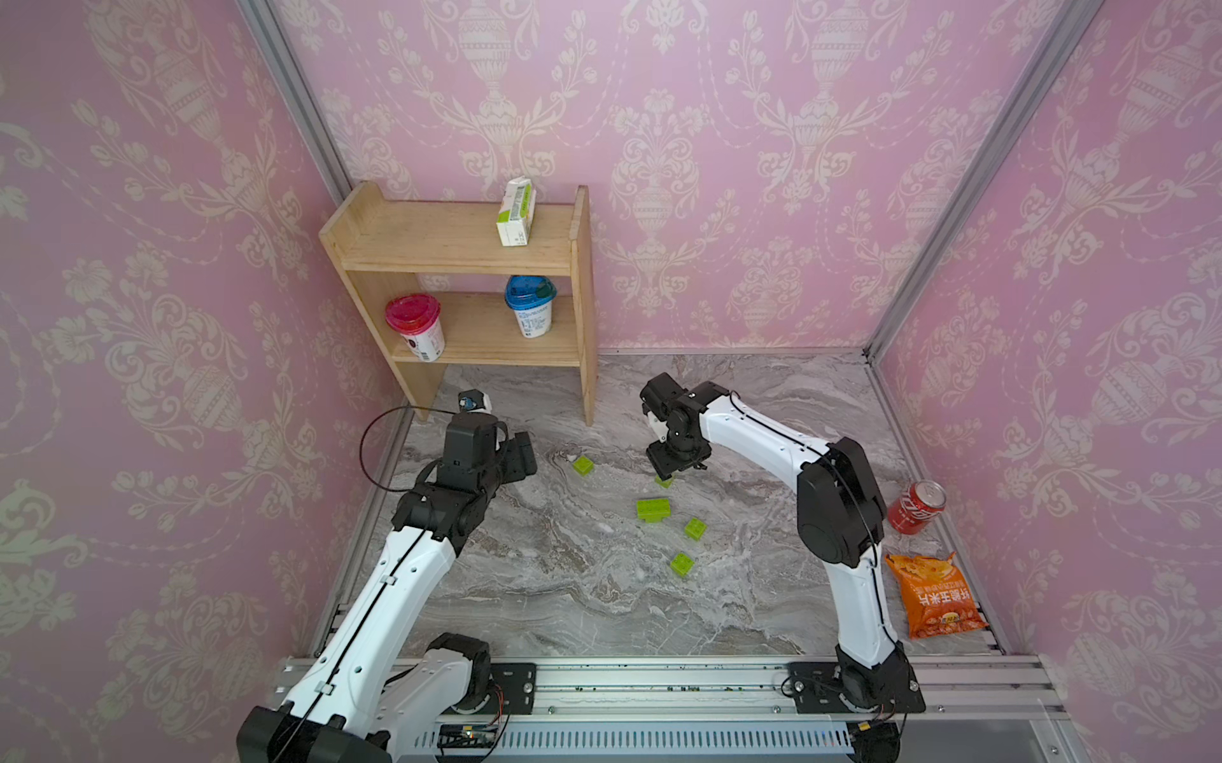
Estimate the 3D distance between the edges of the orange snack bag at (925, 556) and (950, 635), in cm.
12.7
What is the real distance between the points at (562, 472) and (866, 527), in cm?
61.2
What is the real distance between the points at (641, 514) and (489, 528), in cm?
30.1
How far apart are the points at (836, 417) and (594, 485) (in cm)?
58.2
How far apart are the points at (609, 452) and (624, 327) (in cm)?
34.0
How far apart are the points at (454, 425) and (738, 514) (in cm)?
61.4
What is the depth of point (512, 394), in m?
1.15
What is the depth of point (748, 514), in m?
0.95
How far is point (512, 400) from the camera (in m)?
1.13
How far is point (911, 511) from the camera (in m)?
0.86
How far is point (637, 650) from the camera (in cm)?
79.2
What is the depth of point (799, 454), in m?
0.57
